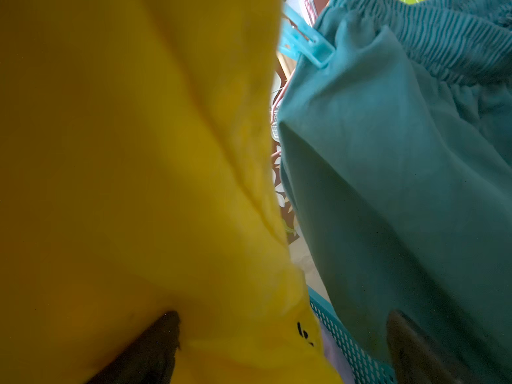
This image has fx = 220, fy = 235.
The approach depth from the fingertips to the light blue clothespin at (314, 47) is about nine centimetres.
Before approaching the light blue clothespin at (314, 47), the arm must first move two centimetres right and ten centimetres up.
